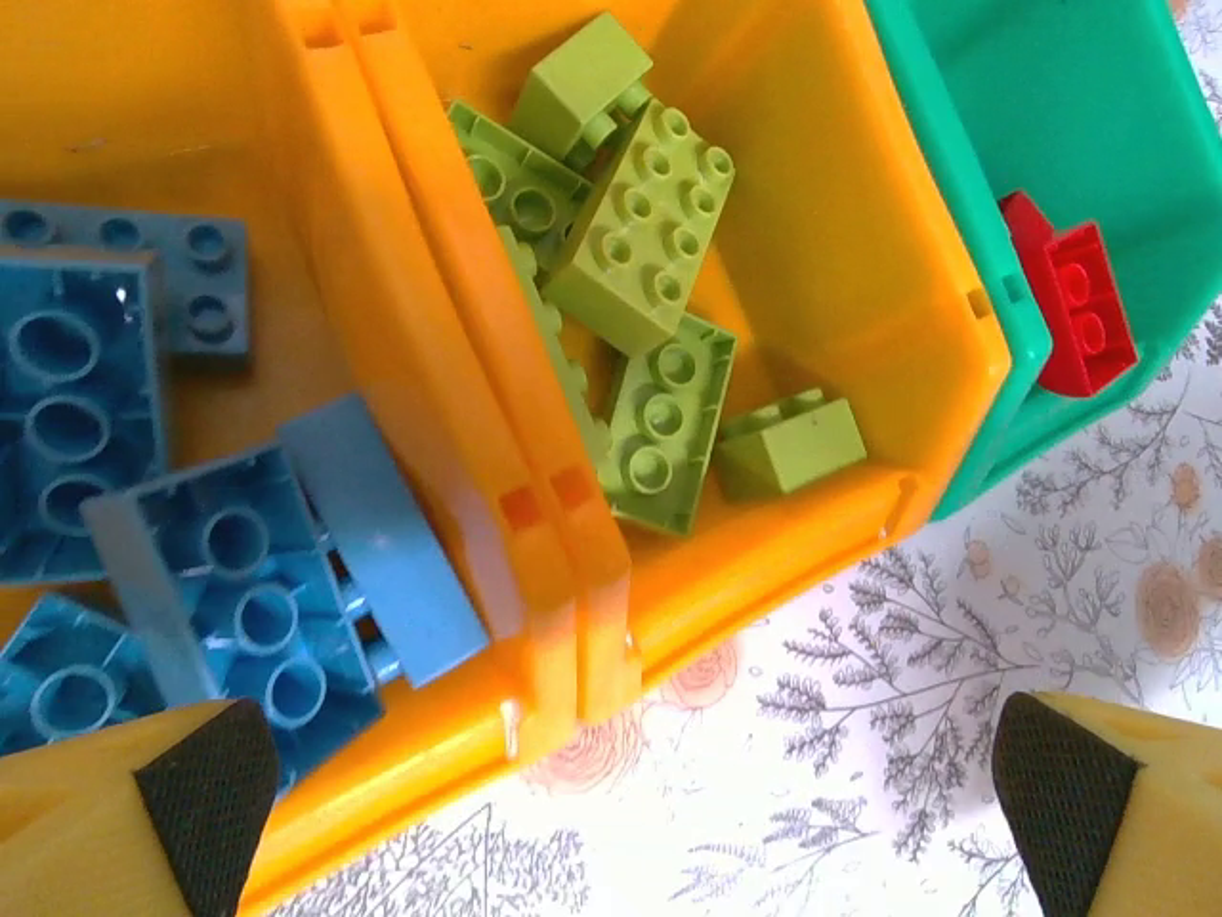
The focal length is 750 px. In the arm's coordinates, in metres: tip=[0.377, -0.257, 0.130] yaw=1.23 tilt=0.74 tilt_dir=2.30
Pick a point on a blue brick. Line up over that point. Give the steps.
Blue brick: pixel (83, 415)
Spot straight below the gripper: (504, 681)
Gap right in the picture ≈ -0.080 m
Gap up in the picture ≈ 0.051 m
Picture right, in the arm's axes = (cos(yaw), sin(yaw)) = (cos(1.23), sin(1.23)) = (0.334, 0.942)
Picture up, in the arm's axes = (-sin(yaw), cos(yaw)) = (-0.942, 0.334)
Move = gap right × picture right + gap up × picture up = -0.080 × (0.334, 0.942) + 0.051 × (-0.942, 0.334) = (-0.075, -0.058) m
Goal = tip + move = (0.377, -0.257) + (-0.075, -0.058) = (0.302, -0.315) m
Length of the move = √((-0.075)² + (-0.058)²) = 0.095 m
Lined up before moving (within 0.02 m)? 0.095 ≥ 0.02, so no
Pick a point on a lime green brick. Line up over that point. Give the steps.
Lime green brick: pixel (673, 386)
Spot straight below the gripper: (504, 681)
Gap right in the picture ≈ 0.056 m
Gap up in the picture ≈ 0.075 m
Picture right, in the arm's axes = (cos(yaw), sin(yaw)) = (cos(1.23), sin(1.23)) = (0.334, 0.942)
Picture up, in the arm's axes = (-sin(yaw), cos(yaw)) = (-0.942, 0.334)
Move = gap right × picture right + gap up × picture up = 0.056 × (0.334, 0.942) + 0.075 × (-0.942, 0.334) = (-0.052, 0.078) m
Goal = tip + move = (0.377, -0.257) + (-0.052, 0.078) = (0.325, -0.179) m
Length of the move = √((-0.052)² + 0.078²) = 0.094 m
Lined up before moving (within 0.02 m)? 0.094 ≥ 0.02, so no
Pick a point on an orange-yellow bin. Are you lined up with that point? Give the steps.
Orange-yellow bin: pixel (842, 277)
Spot straight below the gripper: (504, 681)
Gap right in the picture ≈ 0.091 m
Gap up in the picture ≈ 0.100 m
Picture right, in the arm's axes = (cos(yaw), sin(yaw)) = (cos(1.23), sin(1.23)) = (0.334, 0.942)
Picture up, in the arm's axes = (-sin(yaw), cos(yaw)) = (-0.942, 0.334)
Move = gap right × picture right + gap up × picture up = 0.091 × (0.334, 0.942) + 0.100 × (-0.942, 0.334) = (-0.064, 0.119) m
Goal = tip + move = (0.377, -0.257) + (-0.064, 0.119) = (0.313, -0.138) m
Length of the move = √((-0.064)² + 0.119²) = 0.135 m
Lined up (within 0.02 m)? 0.135 ≥ 0.02, so no
